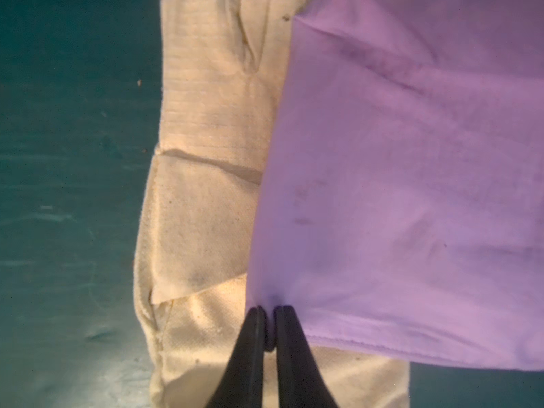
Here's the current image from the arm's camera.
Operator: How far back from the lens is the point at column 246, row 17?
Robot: ~10.8 cm
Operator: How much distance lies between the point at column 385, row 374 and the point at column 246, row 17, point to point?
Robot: ~18.5 cm
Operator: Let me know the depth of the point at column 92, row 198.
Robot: ~11.3 cm
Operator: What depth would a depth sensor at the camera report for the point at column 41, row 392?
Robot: ~11.5 cm
